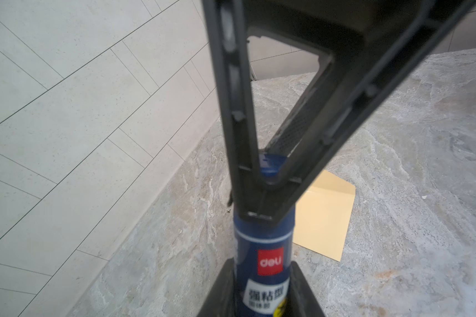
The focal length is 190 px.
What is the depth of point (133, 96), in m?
0.52
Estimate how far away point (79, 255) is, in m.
0.46
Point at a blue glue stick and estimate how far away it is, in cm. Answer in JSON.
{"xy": [263, 243], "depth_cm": 7.1}
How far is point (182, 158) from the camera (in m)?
0.65
